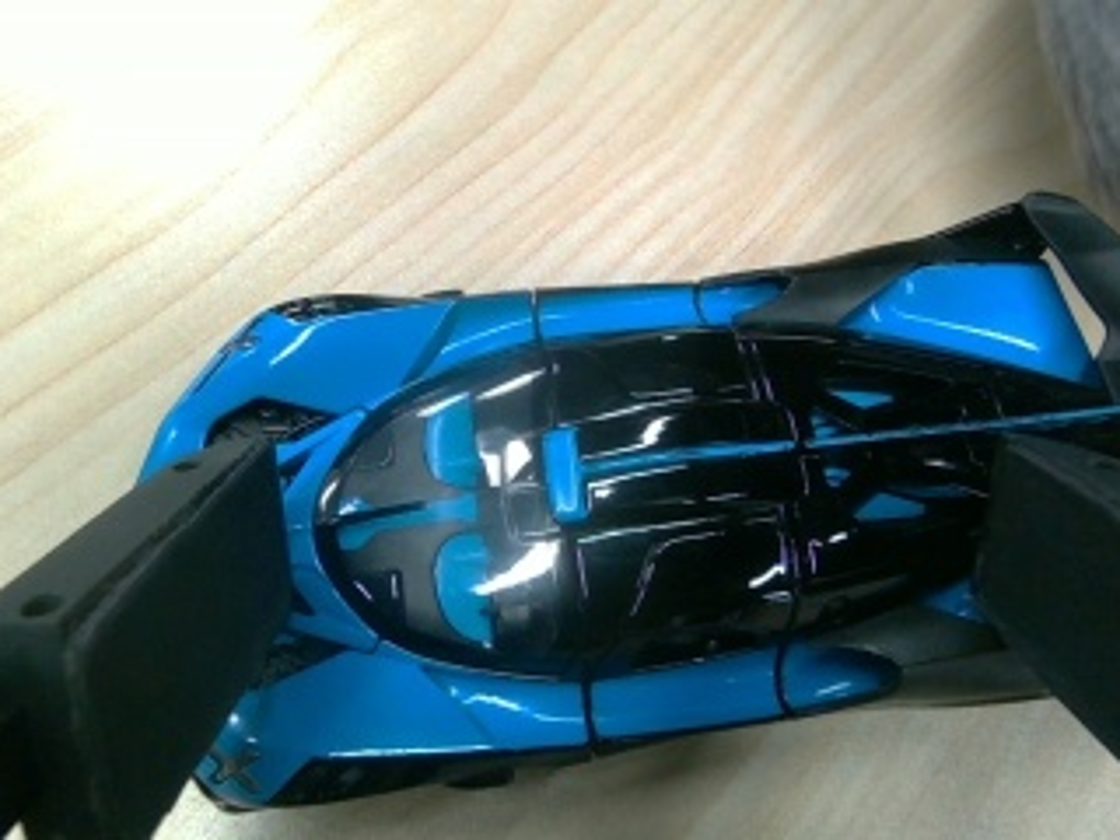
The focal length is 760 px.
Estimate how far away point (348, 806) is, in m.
0.108
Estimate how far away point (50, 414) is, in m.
0.128
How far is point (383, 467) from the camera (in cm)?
10.2
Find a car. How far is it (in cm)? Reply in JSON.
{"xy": [635, 484], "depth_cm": 9.2}
